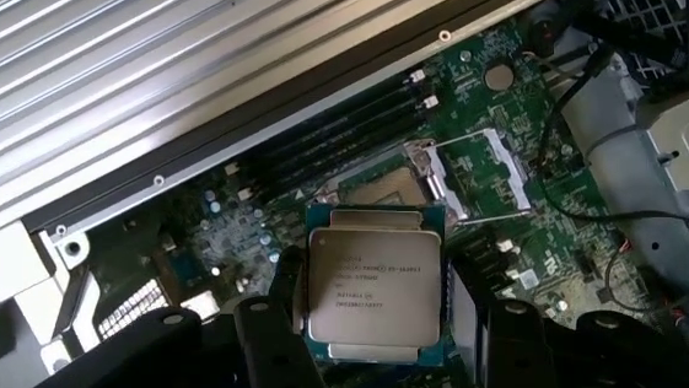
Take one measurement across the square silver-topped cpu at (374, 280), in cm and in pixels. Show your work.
Real size: about 3.3 cm
Opposite edges: (373, 346), (376, 230)
Size in the image = sqrt((376 - 373)^2 + (346 - 230)^2) = 116 px
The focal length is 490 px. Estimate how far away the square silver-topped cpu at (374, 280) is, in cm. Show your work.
Depth = focal length * real size / size in the image = 490 * 3.3 / 116 = 13.9 cm
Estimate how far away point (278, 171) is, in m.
0.357
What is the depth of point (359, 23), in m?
0.378
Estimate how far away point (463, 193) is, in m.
0.355
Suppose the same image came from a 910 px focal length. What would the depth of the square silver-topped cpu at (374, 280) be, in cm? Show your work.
Depth = focal length * real size / size in the image = 910 * 3.3 / 116 = 25.9 cm
